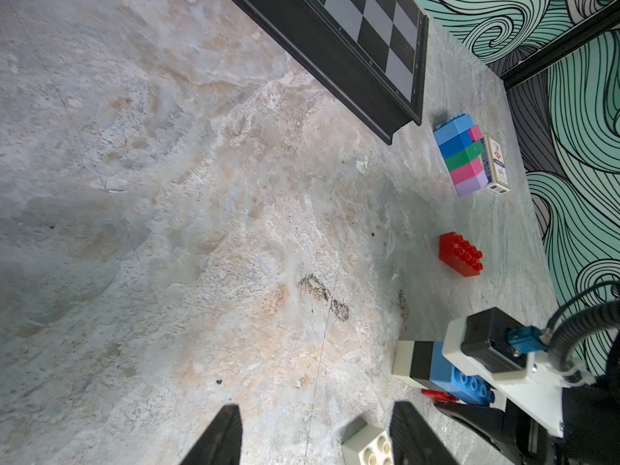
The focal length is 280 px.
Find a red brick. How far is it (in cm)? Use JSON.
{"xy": [461, 253], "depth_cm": 34.6}
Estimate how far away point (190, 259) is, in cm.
17.6
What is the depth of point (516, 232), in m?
0.534
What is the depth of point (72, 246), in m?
0.143
